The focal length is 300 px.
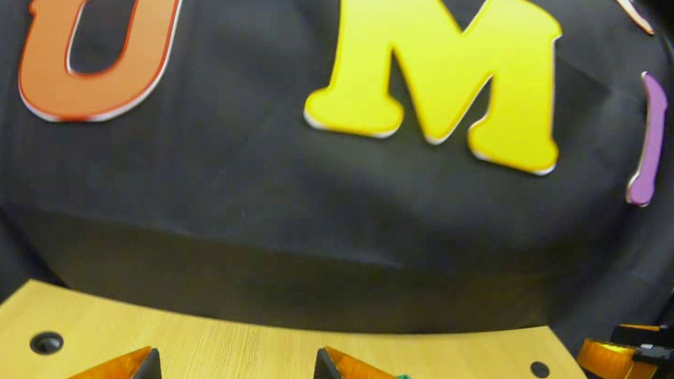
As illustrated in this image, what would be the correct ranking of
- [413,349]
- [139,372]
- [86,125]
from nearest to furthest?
[139,372], [86,125], [413,349]

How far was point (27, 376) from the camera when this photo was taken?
0.148 meters

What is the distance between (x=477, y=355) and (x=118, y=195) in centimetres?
67.7

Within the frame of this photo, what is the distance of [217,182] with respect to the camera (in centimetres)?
31.2

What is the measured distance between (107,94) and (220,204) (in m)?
0.208

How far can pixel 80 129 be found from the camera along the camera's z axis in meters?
0.256

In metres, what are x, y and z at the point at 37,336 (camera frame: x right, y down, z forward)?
(-0.465, 0.251, 0.229)

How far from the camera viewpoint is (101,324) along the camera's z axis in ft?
1.024

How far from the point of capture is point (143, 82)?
262 millimetres

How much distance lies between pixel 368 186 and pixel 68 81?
1.314 feet

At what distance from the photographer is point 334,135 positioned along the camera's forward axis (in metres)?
0.327

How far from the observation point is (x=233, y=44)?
27.4 centimetres

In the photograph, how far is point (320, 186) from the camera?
33.8 centimetres

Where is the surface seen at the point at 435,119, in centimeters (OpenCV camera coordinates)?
(12.4, -9.9, 34.2)

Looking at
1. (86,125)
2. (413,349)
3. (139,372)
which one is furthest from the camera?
(413,349)

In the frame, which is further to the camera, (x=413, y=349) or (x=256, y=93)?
(x=413, y=349)

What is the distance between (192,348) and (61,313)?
0.858 ft

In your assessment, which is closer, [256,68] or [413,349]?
[256,68]

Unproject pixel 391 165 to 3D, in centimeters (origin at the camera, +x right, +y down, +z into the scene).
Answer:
(6.5, -3.4, 34.8)

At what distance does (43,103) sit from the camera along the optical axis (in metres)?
0.228

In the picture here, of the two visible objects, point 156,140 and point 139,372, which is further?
point 156,140

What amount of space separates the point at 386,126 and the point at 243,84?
164mm

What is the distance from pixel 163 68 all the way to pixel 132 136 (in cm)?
9.7
